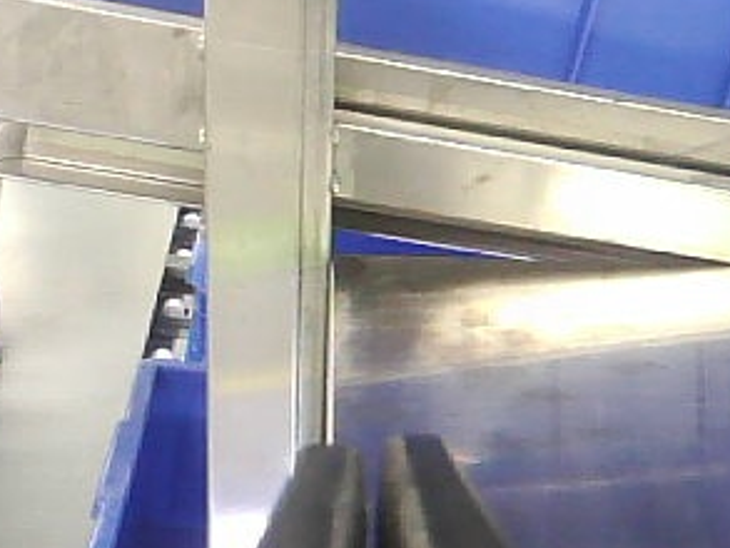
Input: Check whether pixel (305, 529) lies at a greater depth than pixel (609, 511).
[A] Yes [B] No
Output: [B]
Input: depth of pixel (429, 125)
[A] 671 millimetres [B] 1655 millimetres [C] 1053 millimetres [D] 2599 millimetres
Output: [A]
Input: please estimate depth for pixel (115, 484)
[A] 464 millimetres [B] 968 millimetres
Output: [B]
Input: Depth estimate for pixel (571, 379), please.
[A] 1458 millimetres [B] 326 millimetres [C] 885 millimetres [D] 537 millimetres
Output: [D]
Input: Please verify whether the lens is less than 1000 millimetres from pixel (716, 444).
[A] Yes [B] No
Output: [A]
